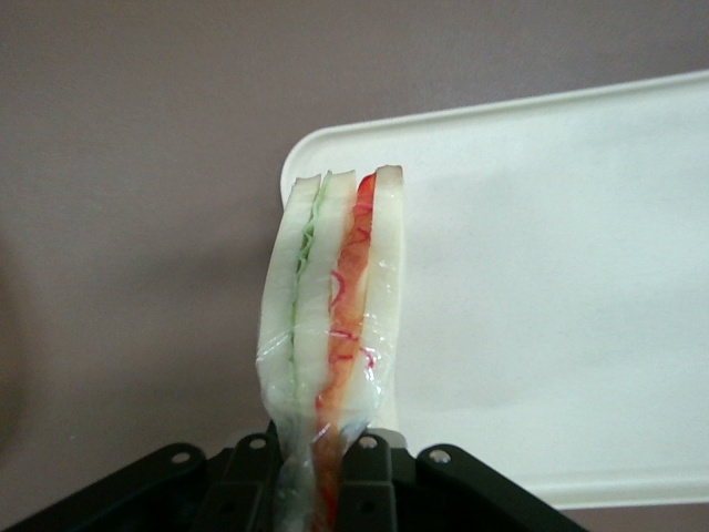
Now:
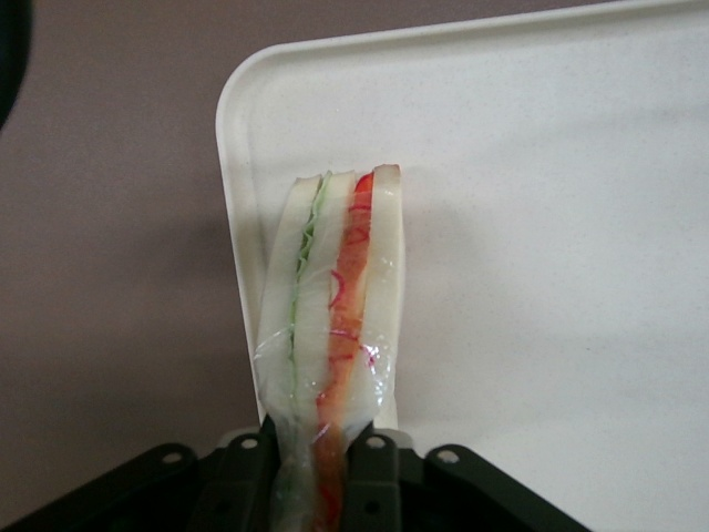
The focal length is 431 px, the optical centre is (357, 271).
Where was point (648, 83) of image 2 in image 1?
[586, 142]
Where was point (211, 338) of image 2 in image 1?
hidden
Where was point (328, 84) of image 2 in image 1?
[361, 151]
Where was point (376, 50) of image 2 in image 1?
[394, 126]
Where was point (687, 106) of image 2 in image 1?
[613, 157]
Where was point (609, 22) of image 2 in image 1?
[556, 103]
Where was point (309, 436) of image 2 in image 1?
moved
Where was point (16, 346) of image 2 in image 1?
[113, 361]
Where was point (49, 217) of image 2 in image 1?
[144, 257]
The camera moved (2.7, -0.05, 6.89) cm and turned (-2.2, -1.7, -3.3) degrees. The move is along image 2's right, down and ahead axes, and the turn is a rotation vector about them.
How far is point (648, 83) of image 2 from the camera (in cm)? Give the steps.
Same point in image 1: (586, 142)
Lens distortion: small
With the camera's turn undone = (586, 142) rotated by (2.2, 1.7, 3.3) degrees = (613, 136)
Parallax in y = 136 - 83 = 53 px
Pixels from centre = 136 - 271 = -135 px
Depth = (focal length * move down - pixels from centre * move ahead) / parallax = (431 * (-0.05) - (-135) * 6.89) / 53 = (-21.55 - (-930.15)) / 53 = 908.6 / 53 = 17.1 cm
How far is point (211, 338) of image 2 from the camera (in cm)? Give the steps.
Same point in image 1: hidden, so can't triangulate
Depth: about 22.9 cm
